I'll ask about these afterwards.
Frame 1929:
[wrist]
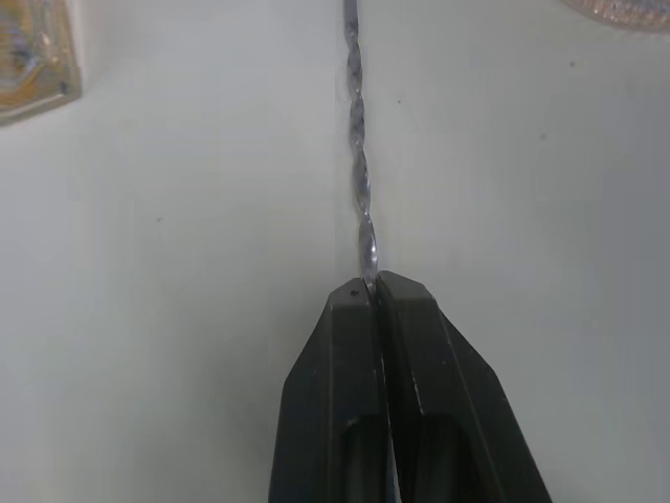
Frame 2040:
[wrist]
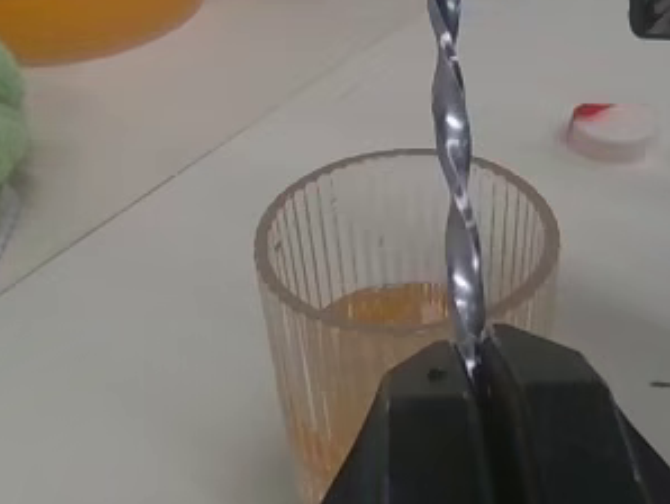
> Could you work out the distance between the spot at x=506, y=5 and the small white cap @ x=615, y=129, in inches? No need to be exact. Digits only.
6
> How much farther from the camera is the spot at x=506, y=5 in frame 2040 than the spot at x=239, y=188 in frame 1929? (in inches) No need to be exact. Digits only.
15
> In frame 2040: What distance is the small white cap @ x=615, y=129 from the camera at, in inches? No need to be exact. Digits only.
15
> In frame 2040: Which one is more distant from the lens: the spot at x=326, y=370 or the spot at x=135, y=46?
spot at x=135, y=46
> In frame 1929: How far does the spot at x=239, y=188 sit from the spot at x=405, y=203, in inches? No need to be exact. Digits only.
2
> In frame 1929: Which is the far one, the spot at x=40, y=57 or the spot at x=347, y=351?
spot at x=40, y=57
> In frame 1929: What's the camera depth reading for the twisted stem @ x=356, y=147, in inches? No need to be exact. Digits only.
5
